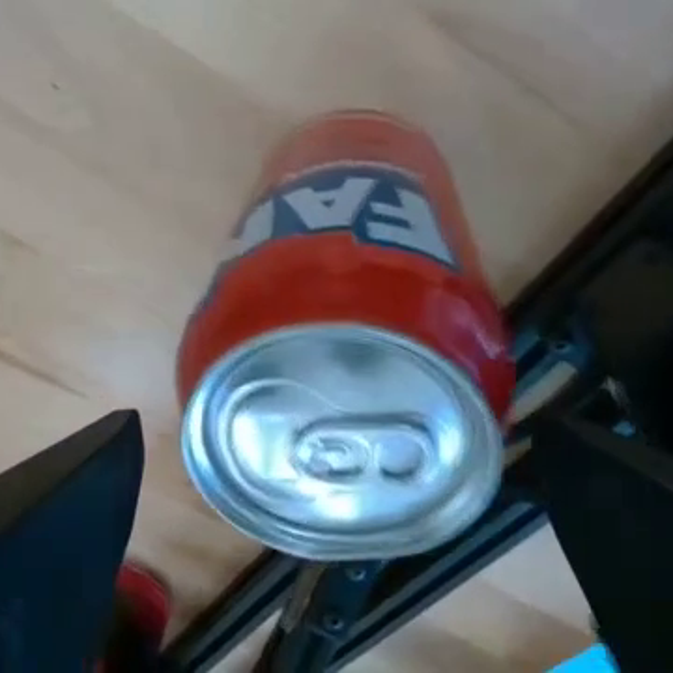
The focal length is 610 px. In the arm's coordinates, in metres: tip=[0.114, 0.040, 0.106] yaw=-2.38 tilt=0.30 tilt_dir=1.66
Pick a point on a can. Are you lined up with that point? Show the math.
Can: at (348, 376)
Spot straight below the gripper: (348, 439)
Gap right in the image: about 0.000 m
Gap up in the image: about 0.017 m
Image right, in the arm's axes = (cos(yaw), sin(yaw)) = (cos(-2.38), sin(-2.38)) = (-0.724, -0.690)
Image up, in the arm's axes = (-sin(yaw), cos(yaw)) = (0.690, -0.724)
Move = gap right * image right + gap up * image up = 0.000 * (-0.724, -0.690) + 0.017 * (0.690, -0.724) = (0.012, -0.012) m
New position = tip + move = (0.114, 0.040) + (0.012, -0.012) = (0.126, 0.028) m
Length of the move = sqrt(0.012^2 + (-0.012)^2) = 0.017 m
Lined up (within 0.02 m)? 0.017 < 0.02, so yes
